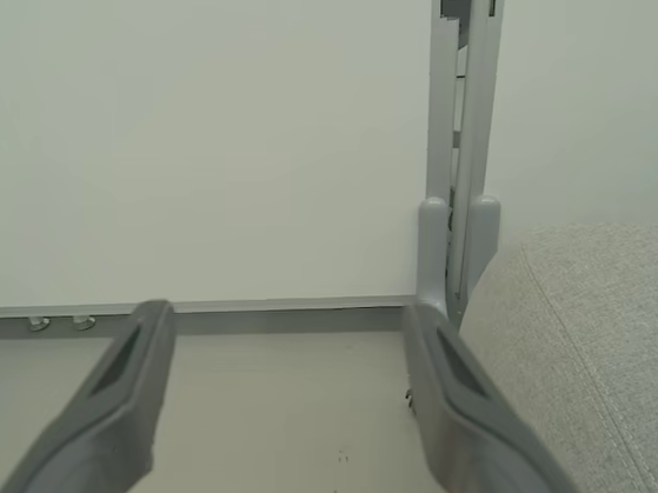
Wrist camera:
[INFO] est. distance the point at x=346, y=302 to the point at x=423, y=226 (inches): 7
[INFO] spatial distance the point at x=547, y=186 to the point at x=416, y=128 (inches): 8
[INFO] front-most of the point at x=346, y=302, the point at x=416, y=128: point at x=416, y=128
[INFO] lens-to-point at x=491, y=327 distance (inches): 19
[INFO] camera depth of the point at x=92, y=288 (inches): 35
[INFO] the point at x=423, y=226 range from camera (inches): 32
